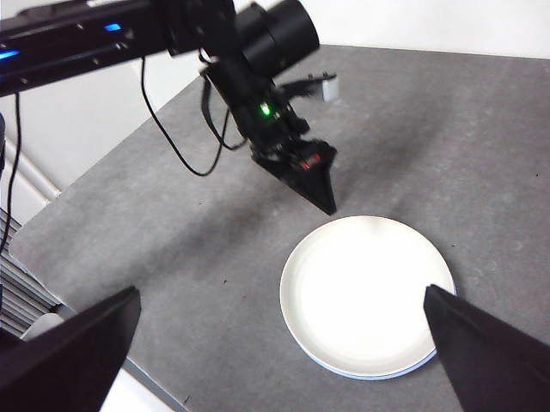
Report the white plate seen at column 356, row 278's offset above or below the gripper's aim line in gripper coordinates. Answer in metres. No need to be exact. Down by 0.20 m.
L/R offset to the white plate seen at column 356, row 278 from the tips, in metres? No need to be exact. Right by 0.09 m.
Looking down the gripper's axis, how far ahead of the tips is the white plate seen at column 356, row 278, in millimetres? Approximately 324 mm.
